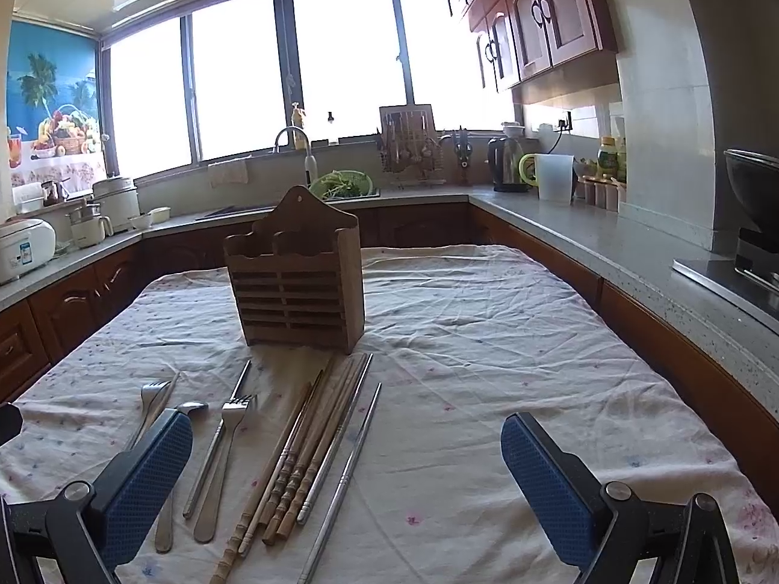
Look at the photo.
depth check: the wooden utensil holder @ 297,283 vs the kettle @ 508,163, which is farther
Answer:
the kettle
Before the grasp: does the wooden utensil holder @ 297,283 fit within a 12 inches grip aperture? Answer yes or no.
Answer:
yes
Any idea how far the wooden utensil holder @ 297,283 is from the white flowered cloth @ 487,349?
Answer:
approximately 8.7 inches
